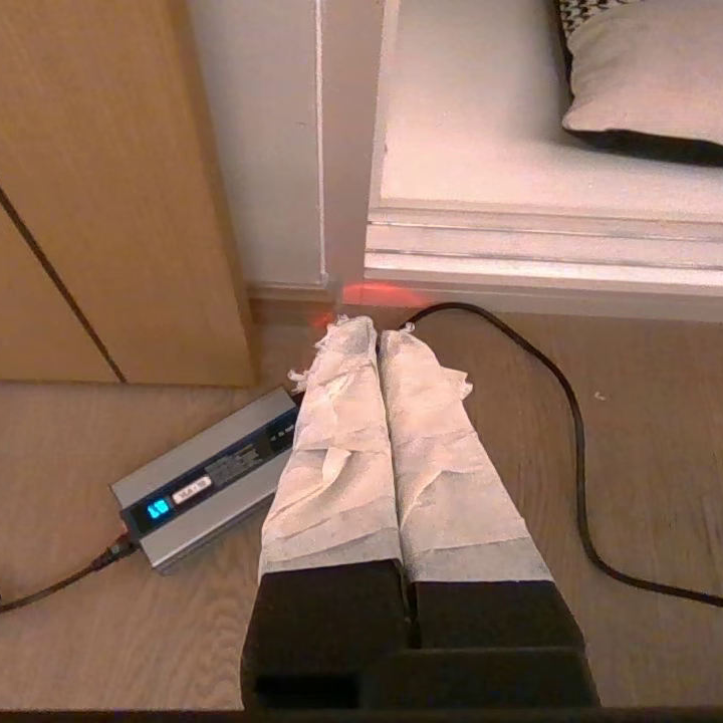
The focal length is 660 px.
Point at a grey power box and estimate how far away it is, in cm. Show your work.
Location: (207, 485)
Opposite edges: (193, 437), (243, 516)
Span in pixels = sqrt((243 - 193)**2 + (516 - 437)**2) = 93 px
True span ~ 10.3 cm
Distance from the camera = focal length * true span / span in pixels = 660 * 10.3 / 93 = 73.1 cm
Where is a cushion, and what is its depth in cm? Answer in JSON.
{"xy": [715, 81], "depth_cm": 74.1}
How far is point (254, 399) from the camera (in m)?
0.798
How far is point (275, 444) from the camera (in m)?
0.716
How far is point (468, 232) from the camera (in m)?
0.813
